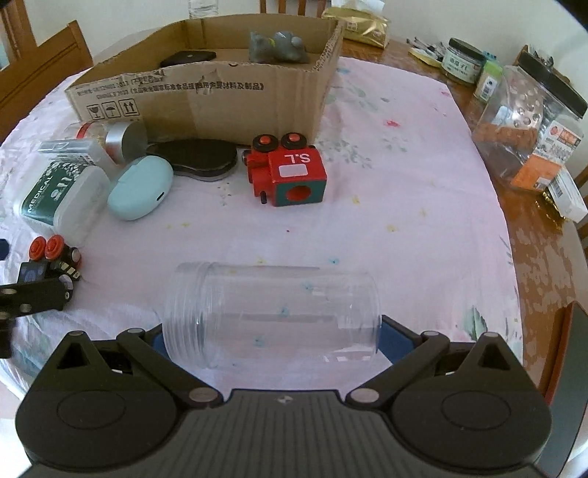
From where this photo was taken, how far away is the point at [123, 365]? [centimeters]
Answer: About 7.7 cm.
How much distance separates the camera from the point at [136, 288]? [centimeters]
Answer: About 15.7 cm.
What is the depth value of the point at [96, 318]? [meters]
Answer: About 0.145 m.
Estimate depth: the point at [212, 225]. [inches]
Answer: About 7.1 in.
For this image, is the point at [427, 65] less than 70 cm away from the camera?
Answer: Yep.
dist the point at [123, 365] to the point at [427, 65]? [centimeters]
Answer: About 58.7 cm.
